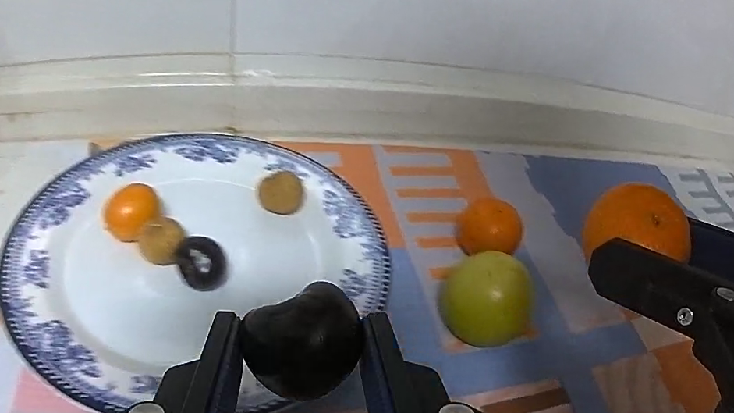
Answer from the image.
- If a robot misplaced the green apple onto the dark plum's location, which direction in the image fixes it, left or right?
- right
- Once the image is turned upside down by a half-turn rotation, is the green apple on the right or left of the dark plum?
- left
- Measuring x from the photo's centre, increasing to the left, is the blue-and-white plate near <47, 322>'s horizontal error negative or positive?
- positive
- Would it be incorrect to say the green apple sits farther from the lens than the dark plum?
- no
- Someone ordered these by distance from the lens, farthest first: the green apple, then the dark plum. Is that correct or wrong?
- correct
